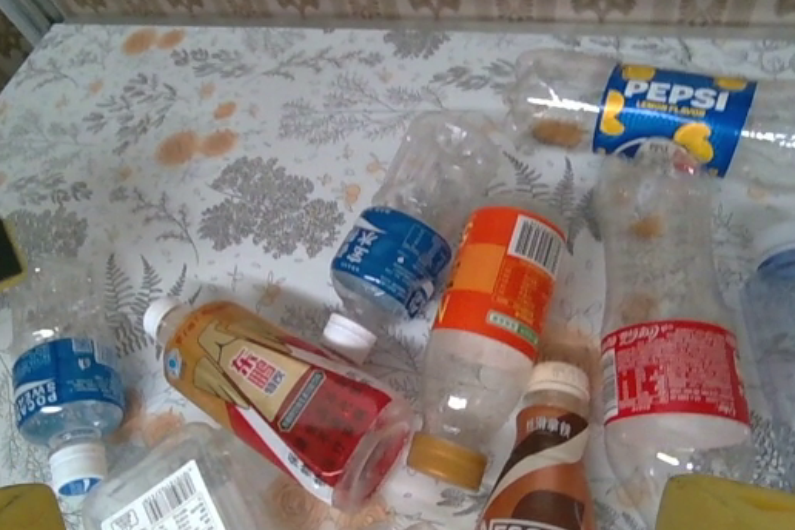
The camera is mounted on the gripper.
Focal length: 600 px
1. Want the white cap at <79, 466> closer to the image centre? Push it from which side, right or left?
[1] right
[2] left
2
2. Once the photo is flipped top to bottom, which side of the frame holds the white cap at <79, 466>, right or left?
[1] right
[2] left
2
